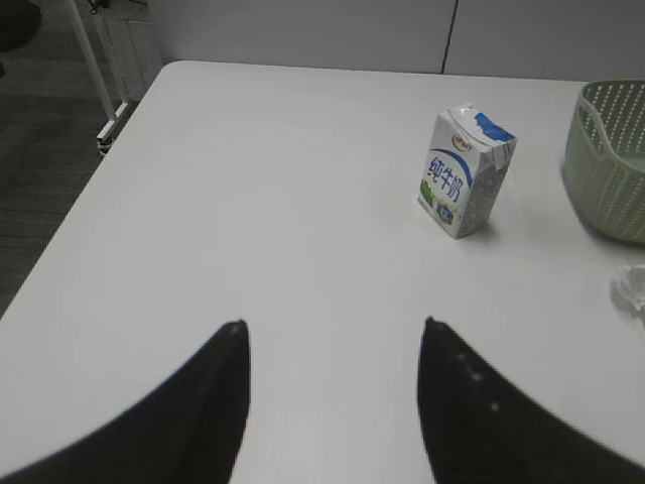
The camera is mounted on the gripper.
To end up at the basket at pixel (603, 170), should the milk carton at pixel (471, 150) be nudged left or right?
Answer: right
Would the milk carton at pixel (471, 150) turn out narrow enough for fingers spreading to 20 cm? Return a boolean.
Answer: true
